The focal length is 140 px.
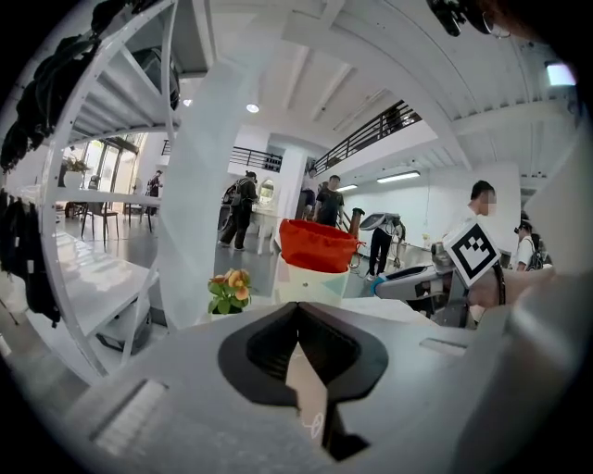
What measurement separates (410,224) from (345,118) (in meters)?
4.784

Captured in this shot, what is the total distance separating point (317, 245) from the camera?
0.805 feet

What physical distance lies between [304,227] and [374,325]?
0.291 meters

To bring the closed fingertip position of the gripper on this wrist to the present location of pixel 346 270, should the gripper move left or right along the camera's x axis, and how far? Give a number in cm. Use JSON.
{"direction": "right", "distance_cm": 10.2}

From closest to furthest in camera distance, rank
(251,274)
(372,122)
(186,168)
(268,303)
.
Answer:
(268,303) → (186,168) → (251,274) → (372,122)

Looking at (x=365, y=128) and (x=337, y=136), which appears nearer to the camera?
(x=365, y=128)

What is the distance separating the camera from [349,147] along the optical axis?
11.951ft

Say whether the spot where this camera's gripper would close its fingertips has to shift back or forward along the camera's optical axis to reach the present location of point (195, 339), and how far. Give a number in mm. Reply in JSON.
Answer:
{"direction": "back", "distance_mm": 60}

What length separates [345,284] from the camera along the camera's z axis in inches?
11.45

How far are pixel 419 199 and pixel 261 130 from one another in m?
6.260

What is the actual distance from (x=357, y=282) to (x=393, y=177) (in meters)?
2.681

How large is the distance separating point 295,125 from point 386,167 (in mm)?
4450

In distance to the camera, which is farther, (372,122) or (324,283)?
(372,122)

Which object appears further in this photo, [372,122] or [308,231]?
[372,122]

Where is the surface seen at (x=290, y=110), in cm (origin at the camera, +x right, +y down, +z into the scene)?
(-22.9, -533.6, 480.5)

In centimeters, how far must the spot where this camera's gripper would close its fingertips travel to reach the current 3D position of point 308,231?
14.9

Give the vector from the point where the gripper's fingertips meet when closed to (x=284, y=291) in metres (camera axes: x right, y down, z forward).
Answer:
(-0.031, 0.064, 0.171)

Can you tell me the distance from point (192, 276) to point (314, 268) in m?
0.607

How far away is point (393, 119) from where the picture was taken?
2148mm

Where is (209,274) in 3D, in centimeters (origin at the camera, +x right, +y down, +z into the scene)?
(-48.0, 22.1, 69.6)

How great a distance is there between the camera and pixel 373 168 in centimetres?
305.2

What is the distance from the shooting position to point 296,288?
266 mm

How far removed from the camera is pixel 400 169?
2767mm

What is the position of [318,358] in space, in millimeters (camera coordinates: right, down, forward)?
(16, 87, 78)

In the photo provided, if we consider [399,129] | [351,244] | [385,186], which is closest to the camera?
[351,244]

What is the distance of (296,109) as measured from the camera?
4.583 meters

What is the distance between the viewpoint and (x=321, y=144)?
18.043 feet
